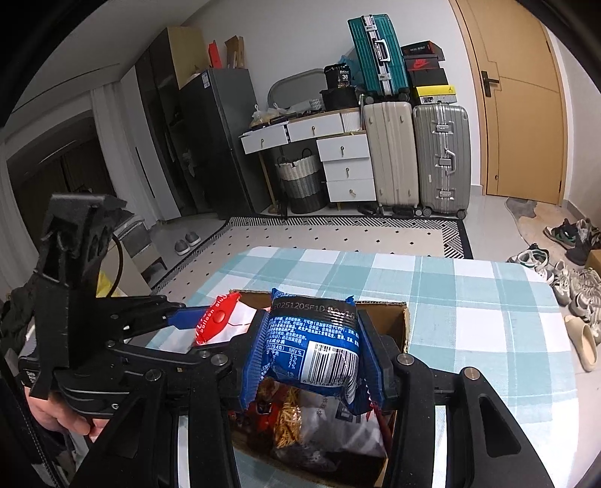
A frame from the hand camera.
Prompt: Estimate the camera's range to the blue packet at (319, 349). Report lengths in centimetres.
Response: Maybe 9.1 centimetres.

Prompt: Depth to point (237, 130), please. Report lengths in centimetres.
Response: 164.2 centimetres.

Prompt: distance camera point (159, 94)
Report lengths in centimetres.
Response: 158.7 centimetres, roughly.

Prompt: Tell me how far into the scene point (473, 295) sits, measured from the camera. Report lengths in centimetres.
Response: Approximately 28.3 centimetres.

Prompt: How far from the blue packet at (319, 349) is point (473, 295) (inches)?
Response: 12.1 inches or so.

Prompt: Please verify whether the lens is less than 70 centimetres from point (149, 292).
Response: no

